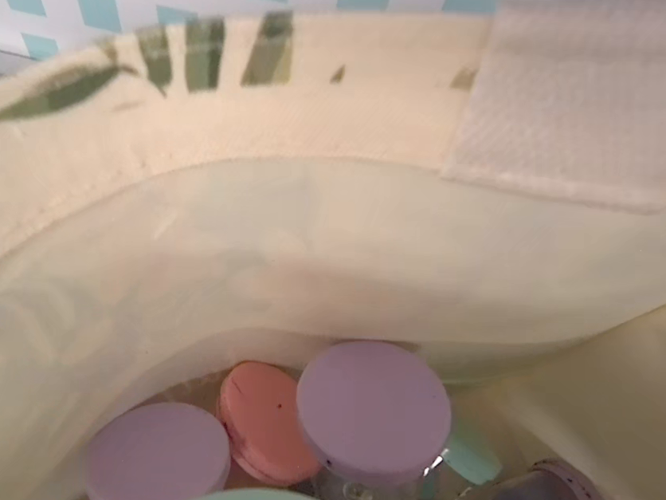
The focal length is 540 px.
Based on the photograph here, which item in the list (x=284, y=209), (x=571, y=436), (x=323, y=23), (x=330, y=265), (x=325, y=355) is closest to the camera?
(x=323, y=23)

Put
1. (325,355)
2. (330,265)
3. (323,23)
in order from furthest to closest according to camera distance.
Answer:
1. (325,355)
2. (330,265)
3. (323,23)

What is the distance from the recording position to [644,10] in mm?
85

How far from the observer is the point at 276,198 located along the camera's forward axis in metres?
0.118

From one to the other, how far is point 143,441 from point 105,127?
10.5 centimetres

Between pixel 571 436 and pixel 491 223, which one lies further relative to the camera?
pixel 571 436

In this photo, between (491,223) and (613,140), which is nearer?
(613,140)

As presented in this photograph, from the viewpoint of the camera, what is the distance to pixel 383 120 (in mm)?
100

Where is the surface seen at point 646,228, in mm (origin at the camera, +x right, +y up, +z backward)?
(59, 4, -117)

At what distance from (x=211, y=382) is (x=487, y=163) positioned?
4.89 inches

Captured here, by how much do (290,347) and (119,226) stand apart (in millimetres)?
93

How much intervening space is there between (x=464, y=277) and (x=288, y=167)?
0.189ft

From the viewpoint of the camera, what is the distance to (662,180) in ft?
0.341

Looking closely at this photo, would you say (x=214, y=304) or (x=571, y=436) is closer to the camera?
(x=214, y=304)

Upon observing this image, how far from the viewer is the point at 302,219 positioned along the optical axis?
0.125 metres

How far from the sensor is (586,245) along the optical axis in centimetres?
12.6

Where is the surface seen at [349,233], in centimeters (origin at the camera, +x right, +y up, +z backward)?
(0.3, 0.4, -13.0)

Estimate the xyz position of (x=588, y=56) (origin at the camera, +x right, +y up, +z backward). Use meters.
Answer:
(0.037, 0.027, -0.088)

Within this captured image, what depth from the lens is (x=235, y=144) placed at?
102 millimetres

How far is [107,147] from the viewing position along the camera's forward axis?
0.299ft

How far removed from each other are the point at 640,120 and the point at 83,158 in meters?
0.093

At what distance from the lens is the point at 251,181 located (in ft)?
0.367

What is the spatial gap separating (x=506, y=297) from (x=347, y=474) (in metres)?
0.061
